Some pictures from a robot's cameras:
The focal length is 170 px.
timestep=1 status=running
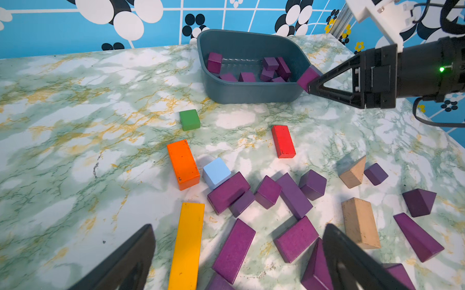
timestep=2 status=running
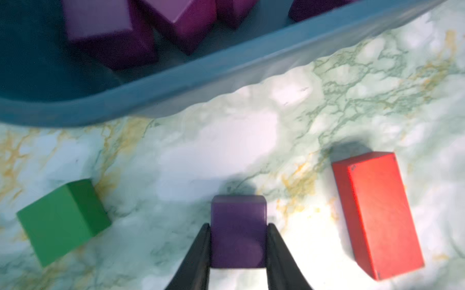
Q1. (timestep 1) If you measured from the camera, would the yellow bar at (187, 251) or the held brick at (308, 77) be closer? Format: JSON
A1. {"answer": "yellow bar"}

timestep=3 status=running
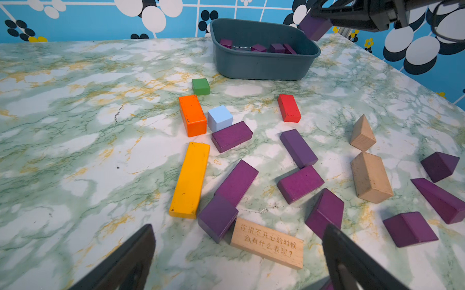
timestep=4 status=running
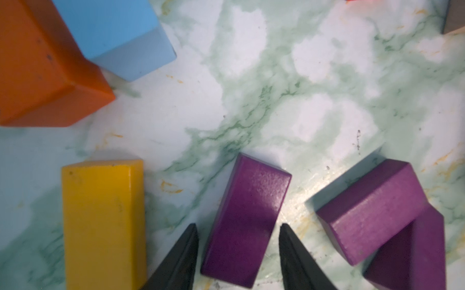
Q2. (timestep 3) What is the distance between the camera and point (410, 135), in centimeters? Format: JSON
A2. {"answer_cm": 34.3}

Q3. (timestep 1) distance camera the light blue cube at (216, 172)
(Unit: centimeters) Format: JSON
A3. {"answer_cm": 24.6}

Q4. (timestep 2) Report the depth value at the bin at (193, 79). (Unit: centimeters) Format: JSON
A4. {"answer_cm": 4.4}

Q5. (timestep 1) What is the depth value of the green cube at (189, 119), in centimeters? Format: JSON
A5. {"answer_cm": 30.0}

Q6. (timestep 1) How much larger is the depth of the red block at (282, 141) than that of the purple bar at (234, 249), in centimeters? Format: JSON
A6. {"answer_cm": 10.0}

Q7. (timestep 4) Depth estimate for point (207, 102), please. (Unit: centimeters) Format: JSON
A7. {"answer_cm": 9.8}

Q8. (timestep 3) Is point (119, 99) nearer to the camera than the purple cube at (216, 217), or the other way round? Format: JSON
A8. {"answer": "purple cube at (216, 217)"}

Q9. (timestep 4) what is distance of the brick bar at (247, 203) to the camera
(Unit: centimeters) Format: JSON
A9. {"answer_cm": 9.0}

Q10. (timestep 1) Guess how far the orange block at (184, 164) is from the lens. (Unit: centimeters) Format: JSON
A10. {"answer_cm": 24.2}

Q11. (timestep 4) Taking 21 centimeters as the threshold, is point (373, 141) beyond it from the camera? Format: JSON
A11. {"answer": false}

